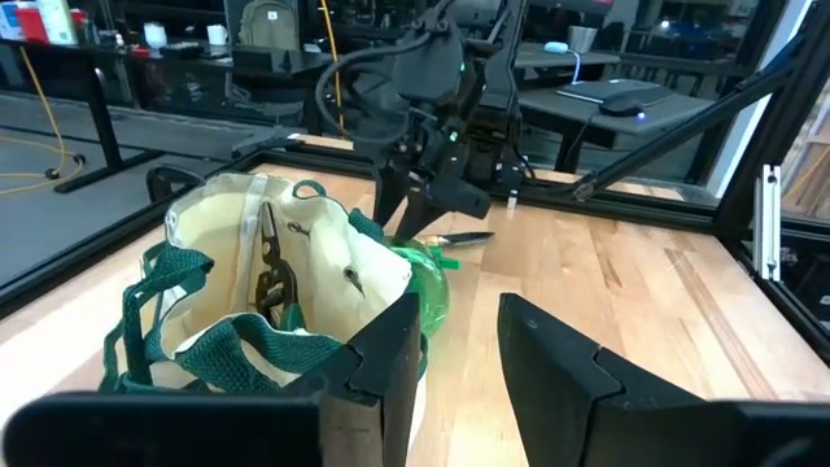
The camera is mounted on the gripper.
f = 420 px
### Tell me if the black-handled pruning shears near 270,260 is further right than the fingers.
No

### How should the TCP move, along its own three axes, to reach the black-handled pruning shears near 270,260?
Left: 11.7 centimetres, down: 6.2 centimetres, forward: 17.9 centimetres

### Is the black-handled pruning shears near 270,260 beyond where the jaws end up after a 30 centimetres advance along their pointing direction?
No

